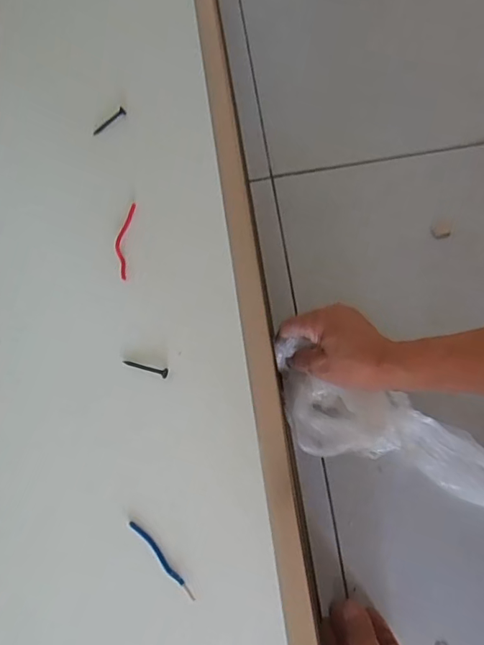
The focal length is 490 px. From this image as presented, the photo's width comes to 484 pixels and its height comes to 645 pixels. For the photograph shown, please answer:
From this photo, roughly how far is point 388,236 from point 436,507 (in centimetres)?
31.5

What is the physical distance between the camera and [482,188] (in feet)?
1.965

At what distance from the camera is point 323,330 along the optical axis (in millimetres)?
449

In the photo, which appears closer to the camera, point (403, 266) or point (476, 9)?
point (403, 266)

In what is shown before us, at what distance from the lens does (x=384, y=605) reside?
1.526 ft

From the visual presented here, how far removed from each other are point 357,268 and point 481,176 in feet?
0.659

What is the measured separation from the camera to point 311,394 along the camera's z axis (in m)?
0.493

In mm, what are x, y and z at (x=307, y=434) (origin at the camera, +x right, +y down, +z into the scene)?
(67, 113, 485)

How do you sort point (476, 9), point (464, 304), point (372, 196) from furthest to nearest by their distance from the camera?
point (476, 9), point (372, 196), point (464, 304)

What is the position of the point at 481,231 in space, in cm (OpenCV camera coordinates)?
(28.9, -11.0, 57.8)

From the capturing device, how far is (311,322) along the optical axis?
1.505 ft

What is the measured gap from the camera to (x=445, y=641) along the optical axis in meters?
0.451

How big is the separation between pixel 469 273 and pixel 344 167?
0.678 feet

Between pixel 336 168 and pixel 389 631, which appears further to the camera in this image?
pixel 336 168

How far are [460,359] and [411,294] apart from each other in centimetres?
20.5

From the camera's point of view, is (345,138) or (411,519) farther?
(345,138)

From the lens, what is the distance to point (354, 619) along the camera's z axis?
40.5 centimetres

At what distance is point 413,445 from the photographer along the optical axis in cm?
48.7

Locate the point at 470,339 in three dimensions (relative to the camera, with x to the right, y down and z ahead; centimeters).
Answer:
(18.4, 1.4, 38.2)

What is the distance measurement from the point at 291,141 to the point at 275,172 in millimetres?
49

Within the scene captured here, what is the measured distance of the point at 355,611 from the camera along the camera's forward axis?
409mm

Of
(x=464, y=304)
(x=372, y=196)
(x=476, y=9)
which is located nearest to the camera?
(x=464, y=304)
